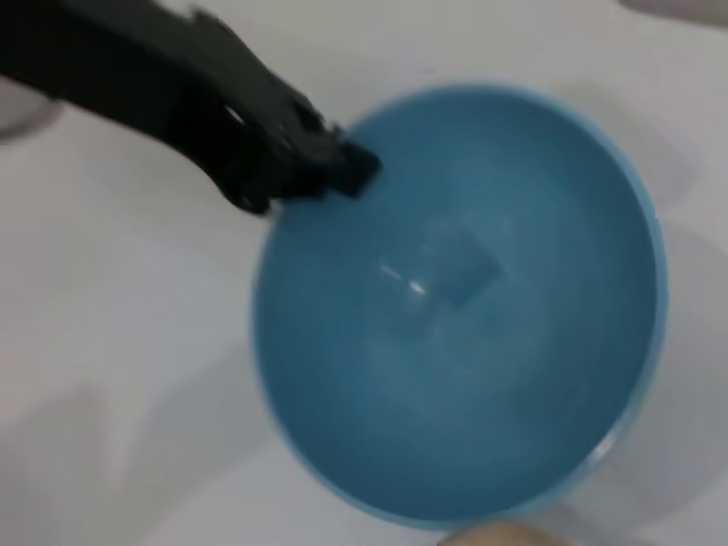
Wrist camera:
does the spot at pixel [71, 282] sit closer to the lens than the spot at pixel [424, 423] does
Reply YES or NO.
NO.
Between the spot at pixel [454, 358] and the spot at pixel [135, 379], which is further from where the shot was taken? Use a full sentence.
Of the two, the spot at pixel [135, 379] and the spot at pixel [454, 358], the farther is the spot at pixel [135, 379].
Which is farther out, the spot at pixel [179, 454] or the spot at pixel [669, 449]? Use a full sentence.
From the camera's viewpoint, the farther of the spot at pixel [179, 454] and the spot at pixel [669, 449] is the spot at pixel [179, 454].
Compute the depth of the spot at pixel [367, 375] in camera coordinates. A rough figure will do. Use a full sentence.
The camera sees the spot at pixel [367, 375] at a depth of 28 cm.
